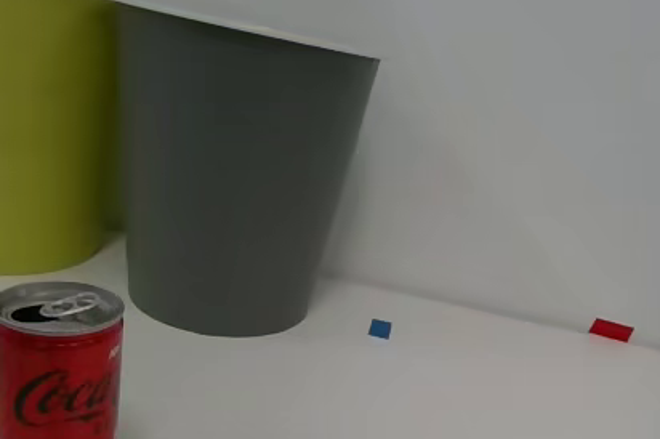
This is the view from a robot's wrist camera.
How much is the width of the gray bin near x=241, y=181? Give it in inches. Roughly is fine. Approx. 6 inches
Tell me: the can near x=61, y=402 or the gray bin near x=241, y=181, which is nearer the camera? The can
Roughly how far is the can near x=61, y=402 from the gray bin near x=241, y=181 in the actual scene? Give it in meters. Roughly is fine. Approx. 0.23 meters
